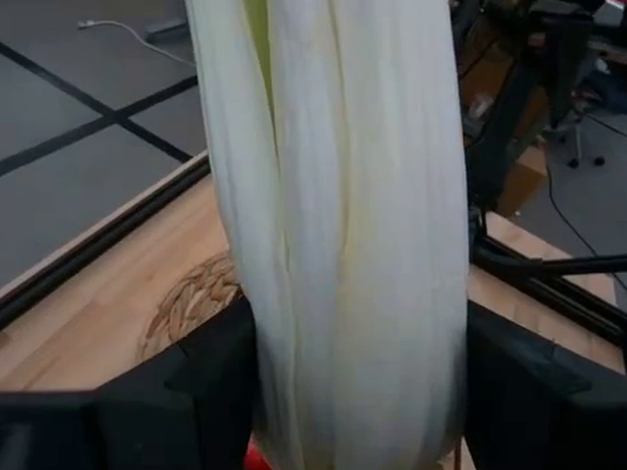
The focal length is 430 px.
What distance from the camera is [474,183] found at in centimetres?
61.5

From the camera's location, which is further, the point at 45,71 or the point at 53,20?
the point at 53,20

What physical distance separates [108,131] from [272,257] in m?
2.198

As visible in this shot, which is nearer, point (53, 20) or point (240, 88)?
point (240, 88)

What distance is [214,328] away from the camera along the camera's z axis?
0.267ft

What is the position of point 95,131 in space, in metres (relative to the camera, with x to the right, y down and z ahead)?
(-1.001, -0.475, 1.979)

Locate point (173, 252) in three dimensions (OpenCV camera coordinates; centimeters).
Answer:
(-18.1, 2.3, 55.9)

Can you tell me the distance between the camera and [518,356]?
0.232 feet

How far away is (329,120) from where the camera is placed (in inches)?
3.13

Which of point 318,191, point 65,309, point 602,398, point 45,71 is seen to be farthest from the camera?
point 45,71

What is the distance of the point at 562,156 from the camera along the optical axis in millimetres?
3490

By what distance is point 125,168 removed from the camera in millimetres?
1879

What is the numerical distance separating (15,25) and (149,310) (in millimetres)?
2652

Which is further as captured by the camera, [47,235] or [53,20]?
[53,20]

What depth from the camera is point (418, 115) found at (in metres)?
0.080

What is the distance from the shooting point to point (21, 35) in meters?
2.305

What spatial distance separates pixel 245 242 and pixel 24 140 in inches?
84.17

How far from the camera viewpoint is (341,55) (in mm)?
79

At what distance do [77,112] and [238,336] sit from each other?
232.4 centimetres

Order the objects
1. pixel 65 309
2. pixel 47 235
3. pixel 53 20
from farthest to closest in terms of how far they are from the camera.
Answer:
pixel 53 20
pixel 47 235
pixel 65 309

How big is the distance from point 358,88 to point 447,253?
35mm

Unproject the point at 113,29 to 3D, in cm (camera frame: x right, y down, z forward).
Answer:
(-122.9, -126.1, 265.6)

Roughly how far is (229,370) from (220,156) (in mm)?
42
